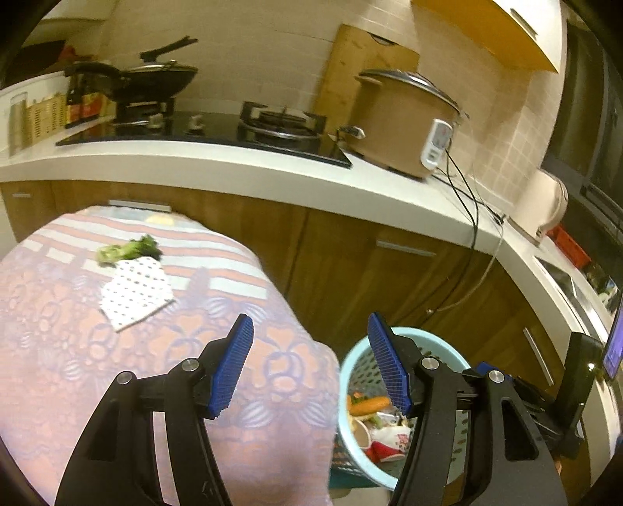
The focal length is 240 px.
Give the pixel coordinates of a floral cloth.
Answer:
(77, 350)

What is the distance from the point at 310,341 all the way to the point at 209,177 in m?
0.265

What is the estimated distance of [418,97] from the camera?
385 millimetres

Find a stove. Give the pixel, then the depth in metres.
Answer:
(280, 125), 0.515 metres

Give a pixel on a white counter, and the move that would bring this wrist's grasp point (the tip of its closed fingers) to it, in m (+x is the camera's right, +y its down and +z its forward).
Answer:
[233, 167], offset (-0.110, -0.163, 0.179)

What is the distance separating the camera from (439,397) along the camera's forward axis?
5.5 cm

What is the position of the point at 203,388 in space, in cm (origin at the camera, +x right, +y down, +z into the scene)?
(-3.5, 4.2, 6.3)

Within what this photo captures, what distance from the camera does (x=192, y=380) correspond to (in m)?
0.063

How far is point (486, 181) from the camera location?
0.791 meters

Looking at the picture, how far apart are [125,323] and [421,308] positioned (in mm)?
618

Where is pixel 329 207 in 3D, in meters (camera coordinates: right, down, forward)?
(0.028, -0.077, 0.361)

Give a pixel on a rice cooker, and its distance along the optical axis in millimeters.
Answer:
(405, 125), 433 millimeters

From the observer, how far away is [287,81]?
675mm

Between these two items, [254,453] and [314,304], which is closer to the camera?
[254,453]

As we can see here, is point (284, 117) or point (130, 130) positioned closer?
point (130, 130)

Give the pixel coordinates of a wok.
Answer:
(155,76)

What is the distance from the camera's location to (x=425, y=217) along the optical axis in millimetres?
377

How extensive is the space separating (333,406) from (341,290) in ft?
0.990

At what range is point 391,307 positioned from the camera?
55.2 cm

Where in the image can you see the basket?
(358,362)

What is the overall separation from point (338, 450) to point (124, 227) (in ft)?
1.394

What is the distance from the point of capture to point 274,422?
0.566ft
